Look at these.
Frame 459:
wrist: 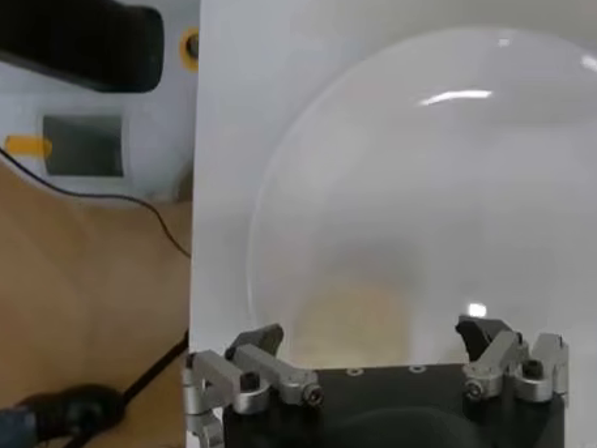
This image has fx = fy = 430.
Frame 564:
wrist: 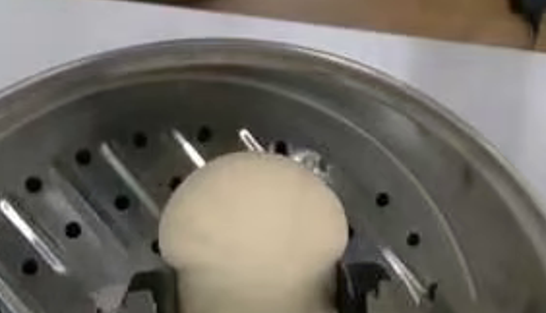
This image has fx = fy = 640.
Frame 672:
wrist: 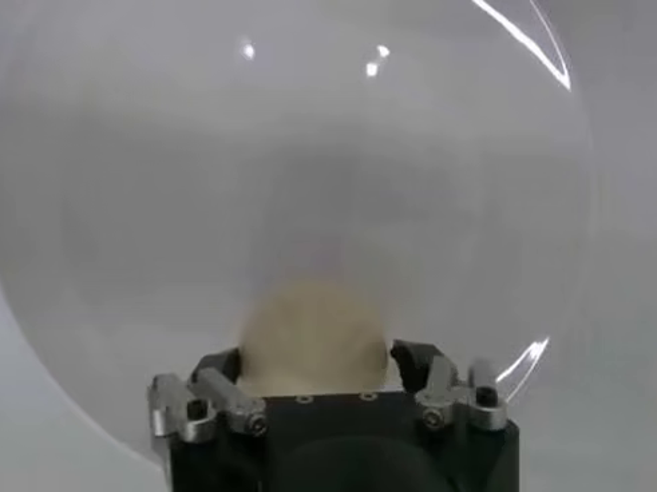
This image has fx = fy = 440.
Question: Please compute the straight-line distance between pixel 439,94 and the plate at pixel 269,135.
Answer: 10.1 cm

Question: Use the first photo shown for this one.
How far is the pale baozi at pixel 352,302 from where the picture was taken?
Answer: 30.4 cm

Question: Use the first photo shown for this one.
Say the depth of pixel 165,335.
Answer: 112.3 cm

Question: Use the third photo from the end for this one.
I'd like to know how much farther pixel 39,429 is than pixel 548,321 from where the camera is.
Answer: 77.5 cm

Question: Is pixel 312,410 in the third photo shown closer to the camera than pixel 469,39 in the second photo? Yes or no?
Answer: yes

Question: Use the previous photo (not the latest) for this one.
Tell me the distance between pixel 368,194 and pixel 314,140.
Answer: 3.6 cm

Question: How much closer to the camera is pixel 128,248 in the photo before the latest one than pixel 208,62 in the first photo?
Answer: 6.2 cm

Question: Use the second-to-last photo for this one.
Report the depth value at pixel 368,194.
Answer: 29.5 cm

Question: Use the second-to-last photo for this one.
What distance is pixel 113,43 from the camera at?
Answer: 39.7 cm

